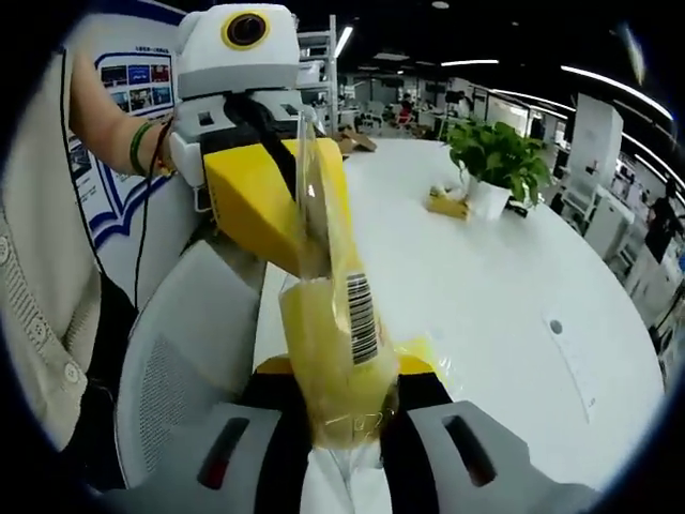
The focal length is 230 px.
Compute the depth of the white table at (514,268) in camera coordinates. Answer: Relative to the camera, the white table at (514,268) sits at a depth of 455 mm.
distance the yellow silicone block at (334,359) and the potted plant at (495,156) Answer: Straight-line distance, the yellow silicone block at (334,359) to the potted plant at (495,156): 618 mm.
Looking at this photo, is the yellow silicone block at (334,359) farther from the camera than the potted plant at (495,156)? True or false? Answer: False.
What's the z-distance of the surface at (429,114) from the camera? Answer: The surface at (429,114) lies at roughly 4593 mm from the camera.
By what amount is the surface at (359,95) deeper than the surface at (167,298)? Answer: Taking the surface at (167,298) as the reference, the surface at (359,95) is farther away by 4524 mm.
what depth is the surface at (467,376) at Answer: In this image, the depth of the surface at (467,376) is roughly 278 mm.
what is distance of the surface at (483,274) to the camera Answer: In this image, the depth of the surface at (483,274) is roughly 447 mm.
Where along the depth axis is the surface at (200,366), counting from the camera? Answer: Looking through the camera, the surface at (200,366) is about 248 mm away.
